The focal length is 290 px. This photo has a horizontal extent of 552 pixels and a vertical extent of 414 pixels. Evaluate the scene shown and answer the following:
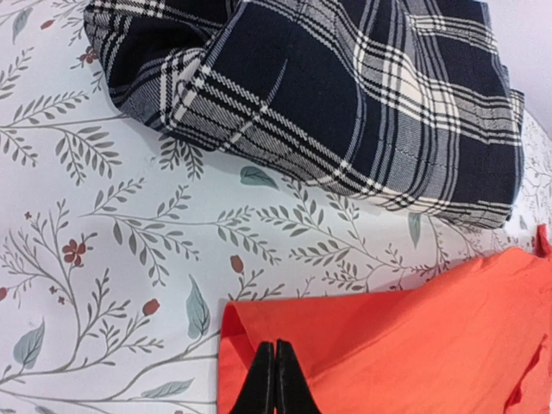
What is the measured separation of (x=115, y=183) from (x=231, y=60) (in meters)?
0.086

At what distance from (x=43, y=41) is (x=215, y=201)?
0.154 m

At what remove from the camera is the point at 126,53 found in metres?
0.116

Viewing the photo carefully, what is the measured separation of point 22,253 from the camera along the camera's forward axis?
11.1cm

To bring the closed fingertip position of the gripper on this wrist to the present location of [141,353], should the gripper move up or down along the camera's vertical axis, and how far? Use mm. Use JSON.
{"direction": "down", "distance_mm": 24}

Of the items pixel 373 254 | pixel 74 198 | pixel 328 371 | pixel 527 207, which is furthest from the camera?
pixel 527 207

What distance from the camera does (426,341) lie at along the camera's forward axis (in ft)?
0.612

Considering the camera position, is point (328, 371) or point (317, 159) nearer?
point (317, 159)

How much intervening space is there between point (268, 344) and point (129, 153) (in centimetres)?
11.5

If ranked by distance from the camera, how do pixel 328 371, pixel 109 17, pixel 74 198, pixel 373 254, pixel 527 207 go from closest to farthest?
pixel 109 17 < pixel 74 198 < pixel 328 371 < pixel 373 254 < pixel 527 207

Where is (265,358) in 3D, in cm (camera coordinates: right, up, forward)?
(-0.2, -4.6, 7.9)

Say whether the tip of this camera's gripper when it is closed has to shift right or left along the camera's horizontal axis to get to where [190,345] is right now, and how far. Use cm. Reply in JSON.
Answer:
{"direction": "left", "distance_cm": 4.3}

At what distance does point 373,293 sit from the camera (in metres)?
0.178

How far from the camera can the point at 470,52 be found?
0.554 feet

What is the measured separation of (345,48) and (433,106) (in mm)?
66

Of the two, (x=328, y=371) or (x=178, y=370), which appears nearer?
(x=178, y=370)

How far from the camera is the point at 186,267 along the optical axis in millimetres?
142

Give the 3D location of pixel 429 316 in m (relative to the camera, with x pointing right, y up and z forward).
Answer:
(0.116, -0.085, 0.187)

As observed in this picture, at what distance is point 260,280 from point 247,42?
0.116 m

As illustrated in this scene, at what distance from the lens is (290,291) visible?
15.9cm

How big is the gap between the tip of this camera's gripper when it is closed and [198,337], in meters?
0.061

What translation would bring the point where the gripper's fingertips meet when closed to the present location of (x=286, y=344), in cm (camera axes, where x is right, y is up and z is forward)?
(0.4, 0.6, -0.6)

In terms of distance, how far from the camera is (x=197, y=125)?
11.2 cm

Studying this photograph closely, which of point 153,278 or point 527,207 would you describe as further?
point 527,207

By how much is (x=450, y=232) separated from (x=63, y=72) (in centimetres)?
30.3

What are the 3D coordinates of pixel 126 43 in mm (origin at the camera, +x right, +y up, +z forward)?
(-69, 75, 113)

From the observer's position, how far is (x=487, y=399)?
0.705ft
